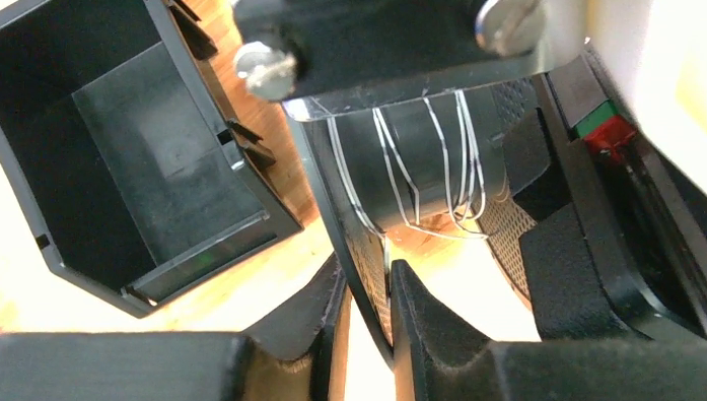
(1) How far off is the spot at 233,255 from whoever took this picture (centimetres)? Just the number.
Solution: 27.2
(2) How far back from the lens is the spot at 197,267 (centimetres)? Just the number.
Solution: 27.0
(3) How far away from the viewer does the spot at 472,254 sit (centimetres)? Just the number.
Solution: 28.9
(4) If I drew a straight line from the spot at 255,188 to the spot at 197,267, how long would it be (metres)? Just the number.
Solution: 0.070
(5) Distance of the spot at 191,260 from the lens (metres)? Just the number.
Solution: 0.263
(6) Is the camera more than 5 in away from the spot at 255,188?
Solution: yes
